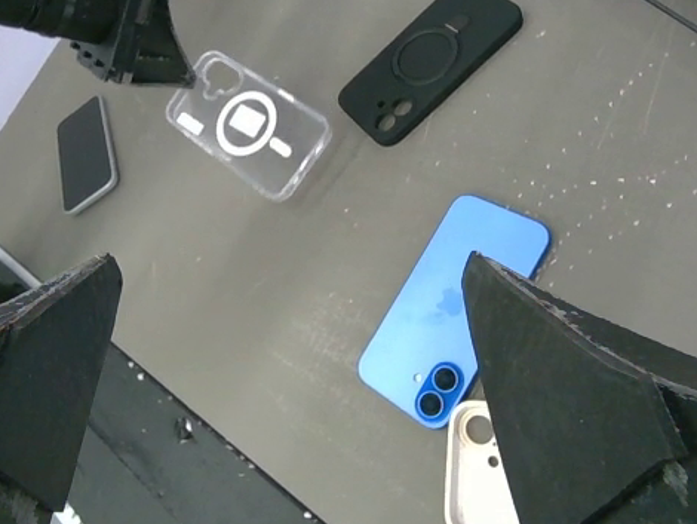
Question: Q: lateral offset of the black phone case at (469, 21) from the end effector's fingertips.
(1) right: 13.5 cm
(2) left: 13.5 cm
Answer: (1)

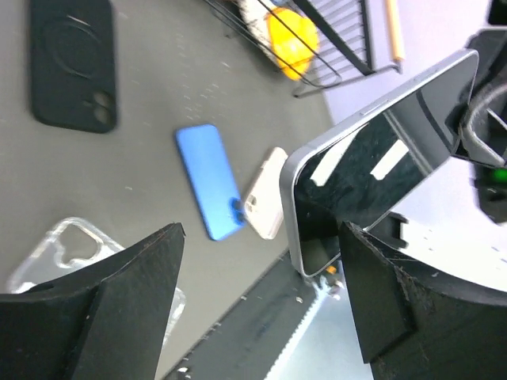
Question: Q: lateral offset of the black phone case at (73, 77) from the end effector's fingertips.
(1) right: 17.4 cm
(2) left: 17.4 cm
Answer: (2)

